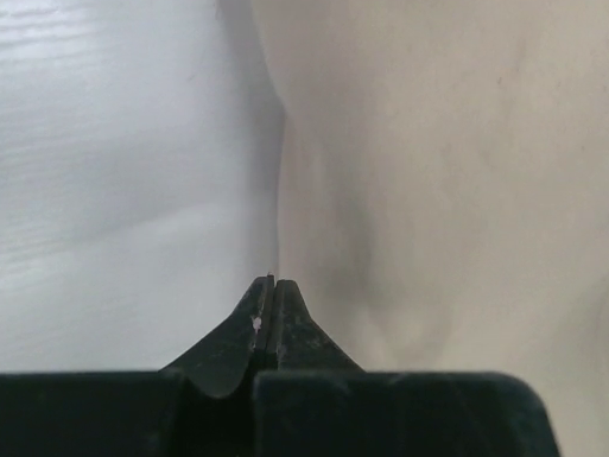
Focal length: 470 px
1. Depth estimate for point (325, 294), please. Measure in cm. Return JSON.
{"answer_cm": 20.6}
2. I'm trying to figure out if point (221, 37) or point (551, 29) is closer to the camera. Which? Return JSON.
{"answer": "point (221, 37)"}
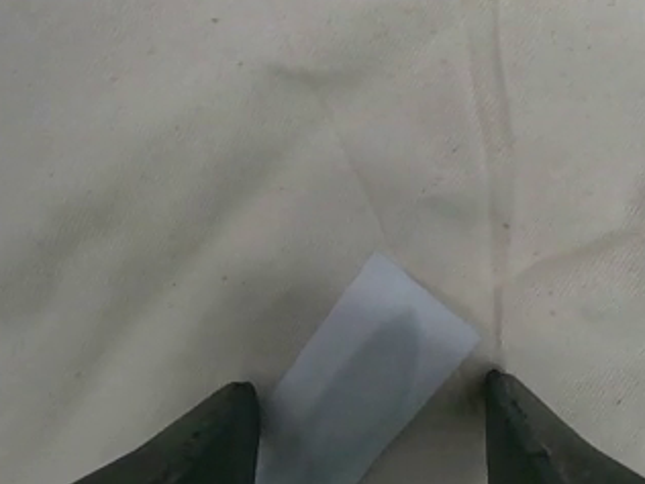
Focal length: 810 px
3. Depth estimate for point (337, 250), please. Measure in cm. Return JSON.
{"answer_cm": 14.1}
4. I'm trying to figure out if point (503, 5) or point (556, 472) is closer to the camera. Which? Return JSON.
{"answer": "point (556, 472)"}
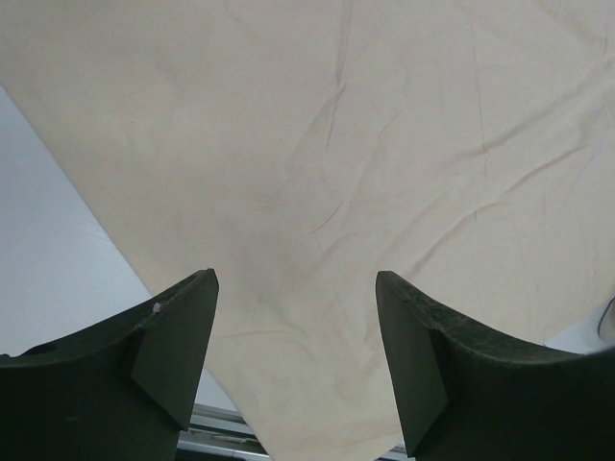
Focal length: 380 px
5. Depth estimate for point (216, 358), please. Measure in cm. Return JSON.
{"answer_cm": 35.5}
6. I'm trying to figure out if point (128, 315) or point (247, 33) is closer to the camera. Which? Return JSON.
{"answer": "point (128, 315)"}
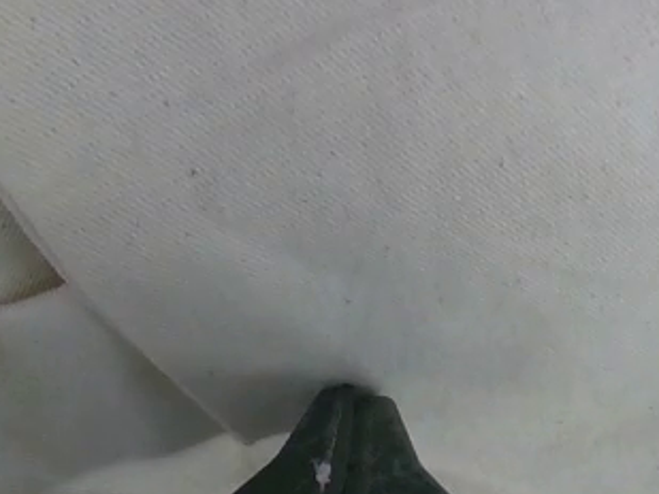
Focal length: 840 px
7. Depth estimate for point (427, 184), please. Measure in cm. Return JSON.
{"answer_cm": 12.5}
